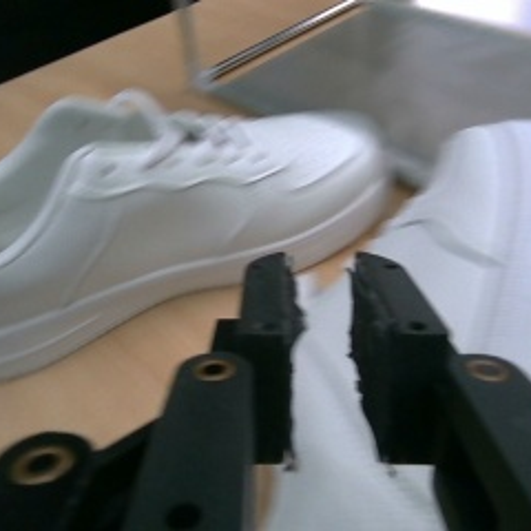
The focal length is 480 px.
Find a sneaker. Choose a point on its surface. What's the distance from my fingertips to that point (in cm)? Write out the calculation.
Where the fingertips would meet: pixel (317, 302), depth: about 11.2 cm
Sneaker: pixel (138, 198), depth: about 21.7 cm
Ahead = object depth - fingertip depth = 21.7 - 11.2 = 10.5 cm
Right of the fingertips: about -7.2 cm
Down from the fingertips: about -3.9 cm
Straight-line distance = sqrt(ahead^2 + right^2 + down^2) = sqrt(10.5^2 + (-7.2)^2 + (-3.9)^2) = 13.3 cm
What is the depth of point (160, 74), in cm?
46.7
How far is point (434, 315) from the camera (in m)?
0.08
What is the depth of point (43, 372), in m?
0.25
